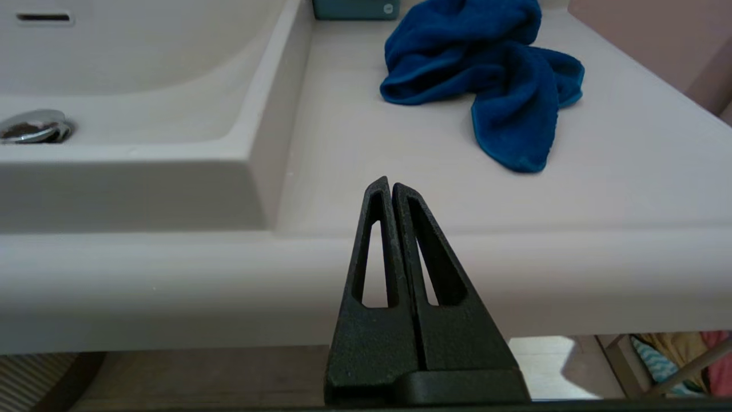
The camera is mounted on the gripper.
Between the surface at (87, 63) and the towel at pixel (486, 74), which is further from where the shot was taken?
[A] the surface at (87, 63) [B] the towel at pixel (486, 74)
[A] the surface at (87, 63)
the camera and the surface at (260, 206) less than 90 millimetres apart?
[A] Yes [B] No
[B] No
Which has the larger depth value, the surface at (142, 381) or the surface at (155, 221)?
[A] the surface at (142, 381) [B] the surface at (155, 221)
[A] the surface at (142, 381)
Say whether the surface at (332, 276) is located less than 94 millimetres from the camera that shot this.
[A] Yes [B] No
[B] No
